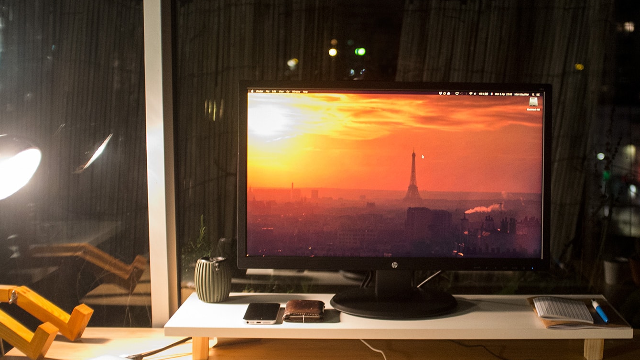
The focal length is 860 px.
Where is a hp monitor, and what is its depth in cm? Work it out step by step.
Location: (392, 184)
Opposite edges: (237, 181), (547, 184)
Size in pixels = √((547 - 237)² + (184 - 181)²) = 310 px
Real size ≈ 55.0 cm
Distance = focal length × real size / size in pixels = 860 × 55.0 / 310 = 152.6 cm
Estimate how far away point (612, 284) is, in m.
1.777
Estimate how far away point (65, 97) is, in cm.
167.3
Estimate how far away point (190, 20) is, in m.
1.678
